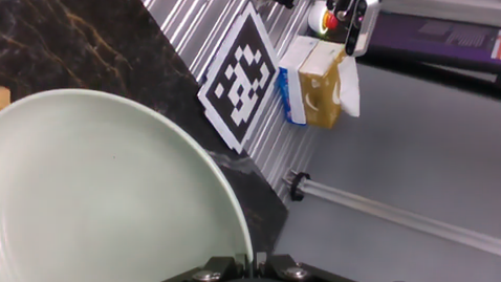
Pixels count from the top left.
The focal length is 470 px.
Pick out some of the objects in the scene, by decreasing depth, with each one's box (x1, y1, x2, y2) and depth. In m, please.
tissue box: [299, 41, 346, 128], 0.803 m
black and white marker board: [198, 3, 278, 153], 0.719 m

